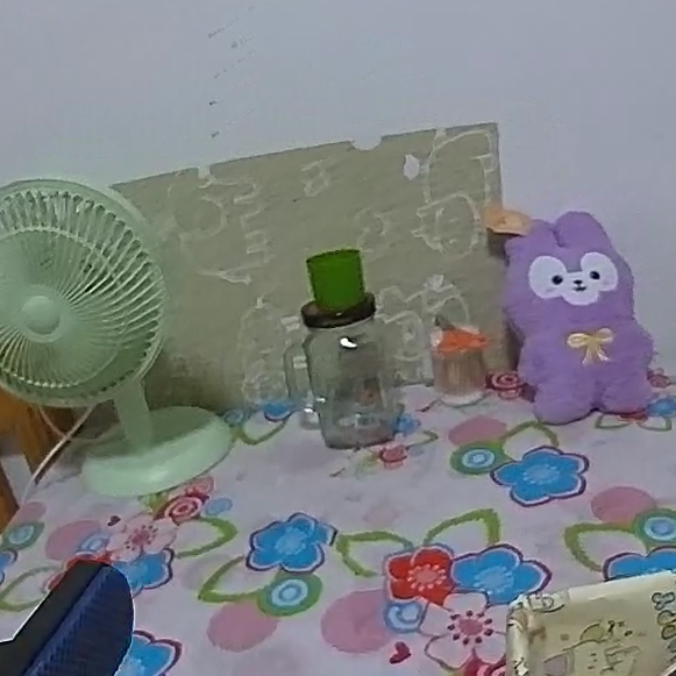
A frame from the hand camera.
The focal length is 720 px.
Operator: If the photo is flipped horizontally, on which side of the purple plush bunny would the green desk fan appear: left or right?
Robot: right
Operator: In image pixel coordinates, with x growing rightward, does the green desk fan have a smaller x value than the purple plush bunny?
Robot: yes
Operator: Would the right arm have the shorter reach to the pale yellow cartoon-print fabric bin seen at <583, 650>, if arms stood at the photo's left and right edges?
Robot: yes
